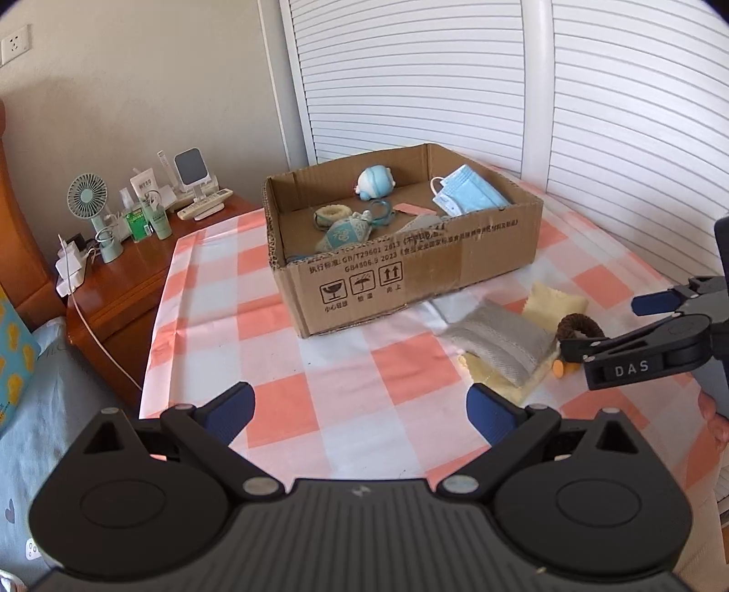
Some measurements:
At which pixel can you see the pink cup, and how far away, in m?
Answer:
not in frame
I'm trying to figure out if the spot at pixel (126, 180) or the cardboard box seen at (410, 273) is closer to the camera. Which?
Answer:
cardboard box seen at (410, 273)
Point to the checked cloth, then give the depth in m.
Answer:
(356, 364), 0.270 m
